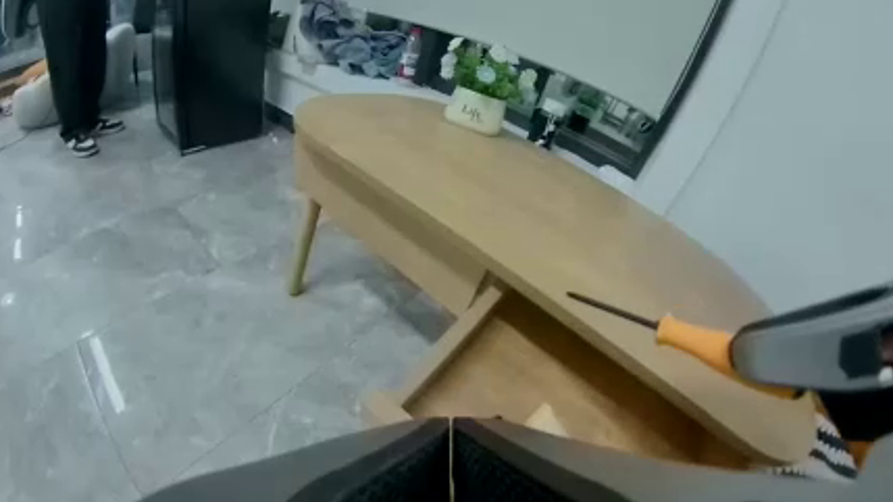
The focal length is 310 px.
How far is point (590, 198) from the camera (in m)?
0.528
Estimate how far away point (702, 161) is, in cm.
60.6
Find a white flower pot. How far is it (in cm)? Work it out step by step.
Position in the image: (475, 111)
Edge pixels: (450, 103), (502, 120)
Apparent size = √((502 - 450)² + (120 - 103)²) = 55 px
Real size ≈ 11.3 cm
Depth = focal length × real size / apparent size = 310 × 11.3 / 55 = 63.7 cm
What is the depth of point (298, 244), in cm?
65.7
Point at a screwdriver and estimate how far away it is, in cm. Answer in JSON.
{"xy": [706, 344], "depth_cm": 14.8}
